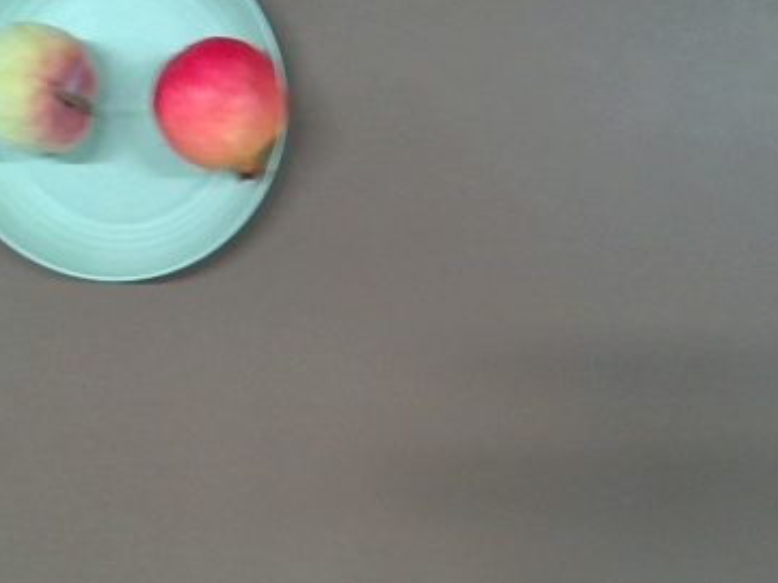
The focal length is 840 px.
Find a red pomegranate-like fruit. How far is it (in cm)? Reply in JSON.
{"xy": [217, 93], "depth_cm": 48.7}
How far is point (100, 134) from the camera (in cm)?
56.4
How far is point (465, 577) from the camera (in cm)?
63.4
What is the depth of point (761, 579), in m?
0.627
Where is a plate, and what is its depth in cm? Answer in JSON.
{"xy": [111, 208], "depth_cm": 57.4}
